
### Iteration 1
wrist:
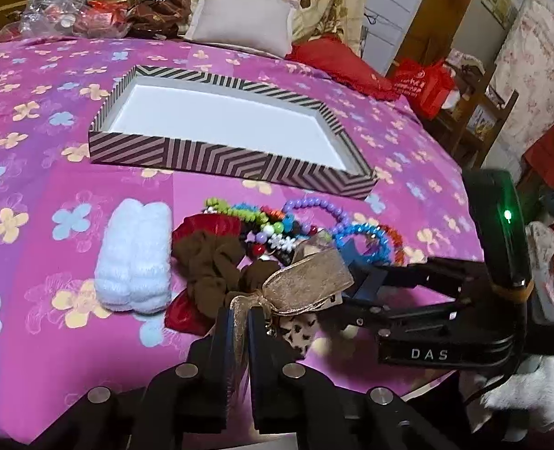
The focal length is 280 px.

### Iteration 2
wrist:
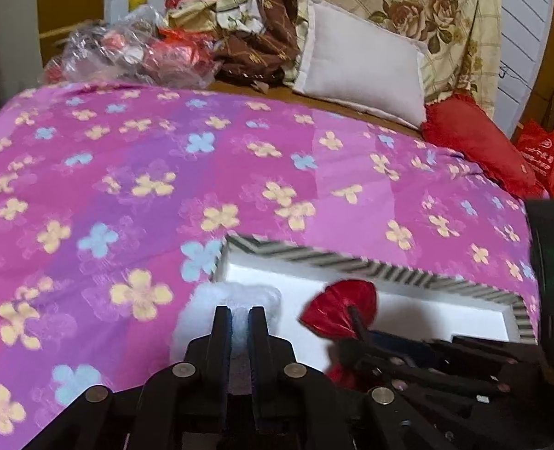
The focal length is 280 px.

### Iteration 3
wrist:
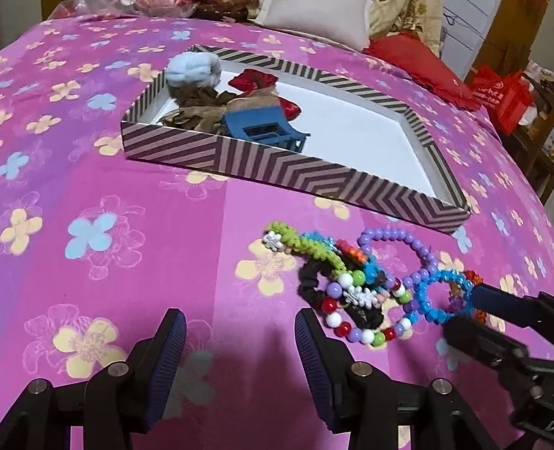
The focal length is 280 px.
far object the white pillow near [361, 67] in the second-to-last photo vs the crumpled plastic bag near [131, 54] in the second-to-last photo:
The white pillow
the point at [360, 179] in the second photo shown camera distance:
355mm

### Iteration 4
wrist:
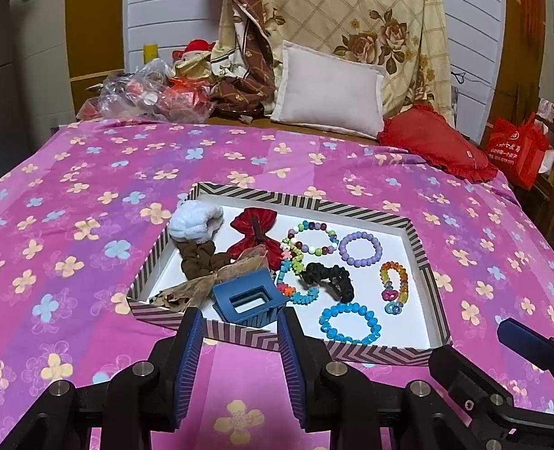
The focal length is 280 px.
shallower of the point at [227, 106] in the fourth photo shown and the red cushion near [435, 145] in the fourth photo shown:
The red cushion near [435, 145] in the fourth photo shown
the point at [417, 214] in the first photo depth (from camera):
397mm
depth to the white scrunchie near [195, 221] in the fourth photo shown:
315mm
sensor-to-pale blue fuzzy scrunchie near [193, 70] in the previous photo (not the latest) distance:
250mm
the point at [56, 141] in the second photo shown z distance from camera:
305mm
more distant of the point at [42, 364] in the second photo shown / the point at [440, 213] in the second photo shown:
The point at [440, 213] in the second photo shown
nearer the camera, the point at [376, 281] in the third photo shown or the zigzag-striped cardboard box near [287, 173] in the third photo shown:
The point at [376, 281] in the third photo shown
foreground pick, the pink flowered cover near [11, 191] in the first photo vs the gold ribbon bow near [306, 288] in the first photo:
The gold ribbon bow
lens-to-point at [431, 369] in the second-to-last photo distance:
165mm
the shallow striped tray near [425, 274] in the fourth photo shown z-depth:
324mm
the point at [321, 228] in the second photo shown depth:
273mm
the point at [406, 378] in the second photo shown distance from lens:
107mm
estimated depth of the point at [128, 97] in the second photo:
450mm
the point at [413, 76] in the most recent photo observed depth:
917mm
